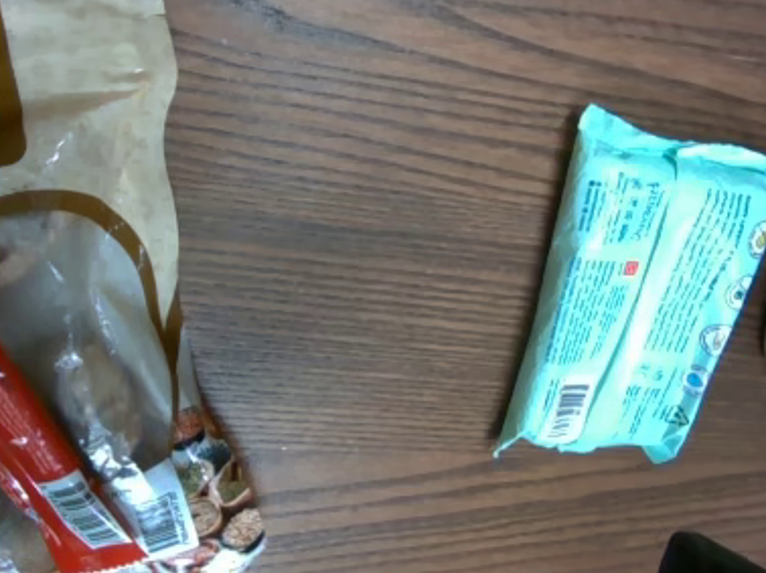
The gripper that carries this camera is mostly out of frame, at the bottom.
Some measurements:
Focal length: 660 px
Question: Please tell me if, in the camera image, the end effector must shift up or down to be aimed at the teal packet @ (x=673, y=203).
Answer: up

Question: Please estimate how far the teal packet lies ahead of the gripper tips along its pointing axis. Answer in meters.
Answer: about 0.145 m

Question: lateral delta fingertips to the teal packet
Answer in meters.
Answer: right by 0.126 m

